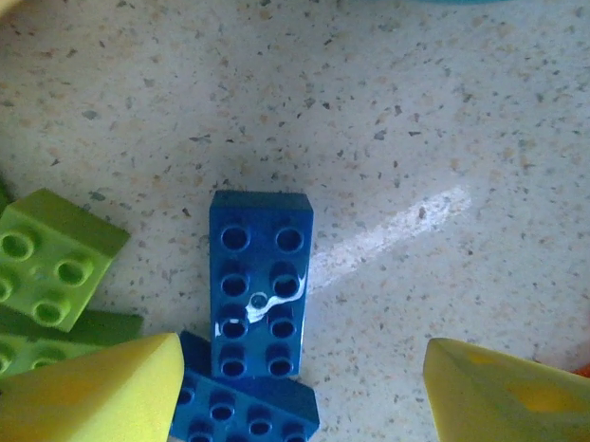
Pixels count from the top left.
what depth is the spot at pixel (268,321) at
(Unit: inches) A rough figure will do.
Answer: Approximately 5 in.
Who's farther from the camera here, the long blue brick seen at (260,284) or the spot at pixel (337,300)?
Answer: Farther: the spot at pixel (337,300)
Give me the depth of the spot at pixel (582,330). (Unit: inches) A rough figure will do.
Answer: About 6 in.
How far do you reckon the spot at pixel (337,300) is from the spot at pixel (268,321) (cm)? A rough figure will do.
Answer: roughly 4 cm
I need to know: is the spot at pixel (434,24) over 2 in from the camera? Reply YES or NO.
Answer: YES
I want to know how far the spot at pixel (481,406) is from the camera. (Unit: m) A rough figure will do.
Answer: I'd estimate 0.07 m.
